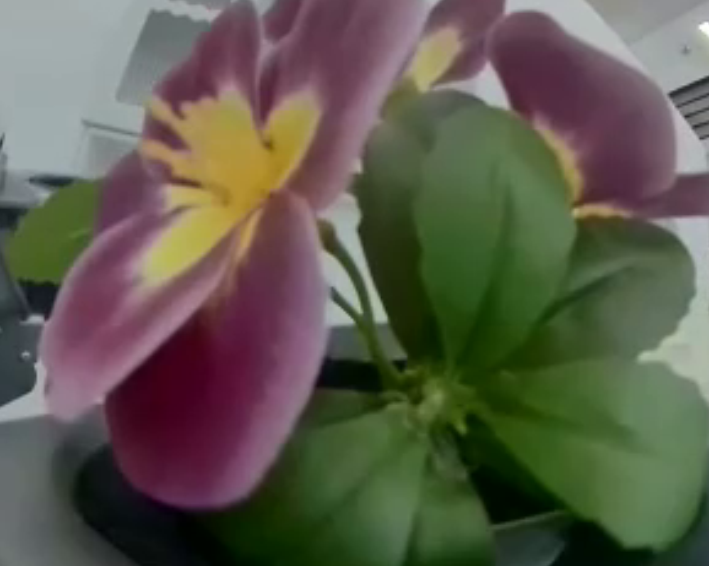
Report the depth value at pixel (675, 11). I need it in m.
It's 2.798 m away.
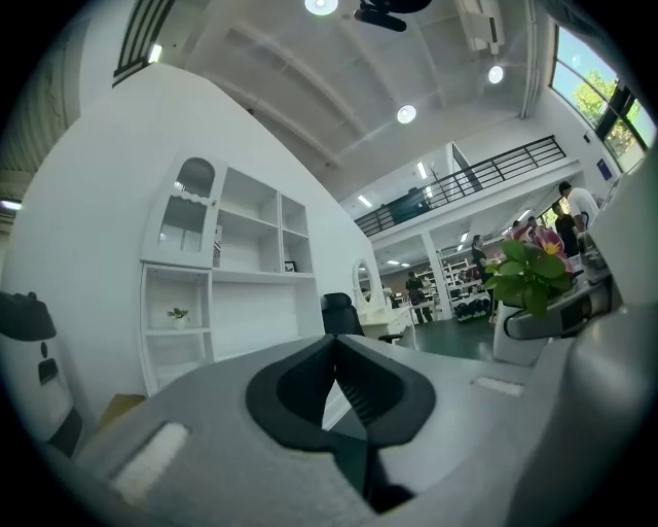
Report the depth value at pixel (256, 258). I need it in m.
It's 1.049 m away.
